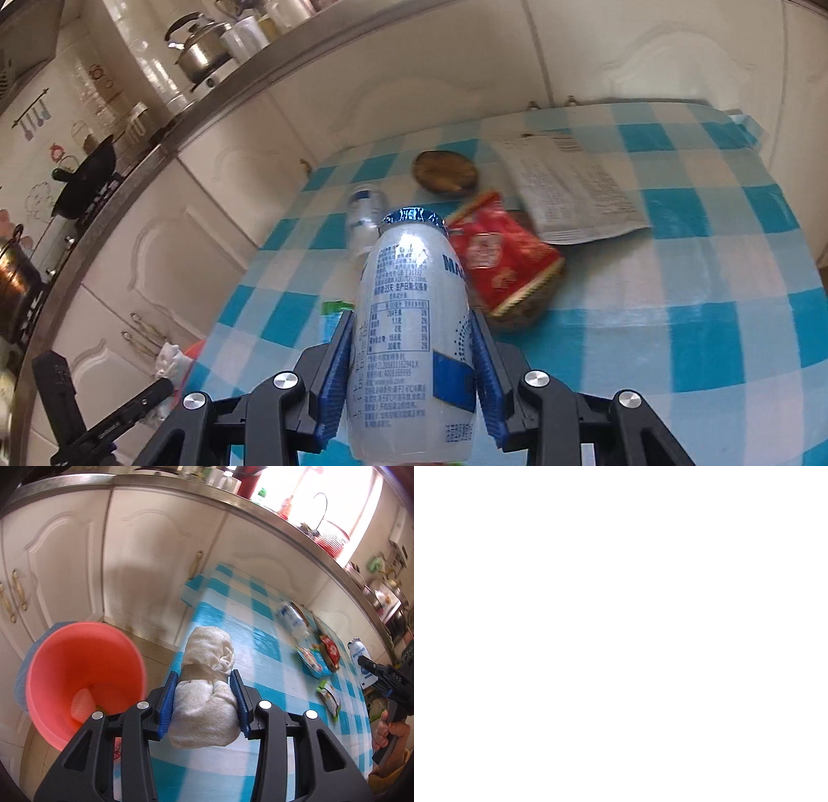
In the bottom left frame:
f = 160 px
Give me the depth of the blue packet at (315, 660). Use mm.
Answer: That's 255 mm.
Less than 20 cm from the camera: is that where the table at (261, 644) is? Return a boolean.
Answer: false
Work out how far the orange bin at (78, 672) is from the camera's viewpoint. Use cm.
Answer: Approximately 27.6 cm.
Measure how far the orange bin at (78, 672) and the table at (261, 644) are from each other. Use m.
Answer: I get 0.395 m.
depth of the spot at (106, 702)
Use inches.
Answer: Roughly 12.9 in.
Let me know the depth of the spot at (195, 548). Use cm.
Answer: About 44.5 cm.
